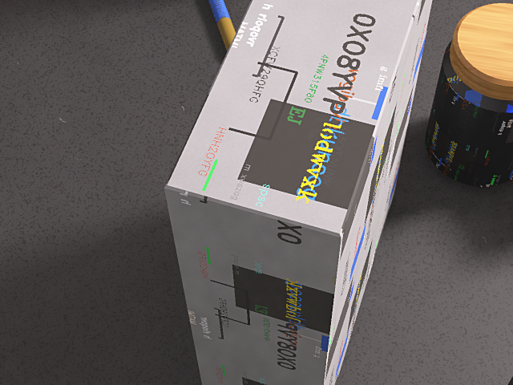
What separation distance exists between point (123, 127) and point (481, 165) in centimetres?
21.7

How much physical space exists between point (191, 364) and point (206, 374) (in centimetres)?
6.5

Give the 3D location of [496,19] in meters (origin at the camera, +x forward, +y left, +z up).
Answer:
(0.479, -0.125, 0.090)

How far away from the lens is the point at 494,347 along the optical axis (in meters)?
0.485

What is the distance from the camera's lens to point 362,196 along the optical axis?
0.315m

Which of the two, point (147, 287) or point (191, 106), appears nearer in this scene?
point (147, 287)

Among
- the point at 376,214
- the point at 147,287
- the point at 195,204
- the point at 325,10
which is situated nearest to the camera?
the point at 195,204

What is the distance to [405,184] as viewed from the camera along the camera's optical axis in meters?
0.540

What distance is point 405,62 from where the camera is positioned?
0.340 meters

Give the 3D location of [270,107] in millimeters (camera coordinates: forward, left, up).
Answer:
(302, -5, 28)

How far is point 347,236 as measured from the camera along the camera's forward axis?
0.297 meters

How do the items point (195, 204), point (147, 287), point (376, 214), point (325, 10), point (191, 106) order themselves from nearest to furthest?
point (195, 204), point (325, 10), point (376, 214), point (147, 287), point (191, 106)

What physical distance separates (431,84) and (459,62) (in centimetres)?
11.1

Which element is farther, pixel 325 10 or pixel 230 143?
pixel 325 10

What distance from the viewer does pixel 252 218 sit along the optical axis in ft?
0.934

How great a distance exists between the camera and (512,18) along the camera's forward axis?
0.480 metres

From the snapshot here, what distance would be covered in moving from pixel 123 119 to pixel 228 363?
22.1 cm

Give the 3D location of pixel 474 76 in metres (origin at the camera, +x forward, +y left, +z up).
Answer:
(0.464, -0.110, 0.059)

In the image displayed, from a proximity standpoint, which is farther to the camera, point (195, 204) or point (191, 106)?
point (191, 106)

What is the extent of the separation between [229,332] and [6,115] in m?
0.273

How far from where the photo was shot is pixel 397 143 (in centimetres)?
42.8

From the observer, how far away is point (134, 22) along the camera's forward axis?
61.3cm

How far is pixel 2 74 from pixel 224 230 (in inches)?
13.48
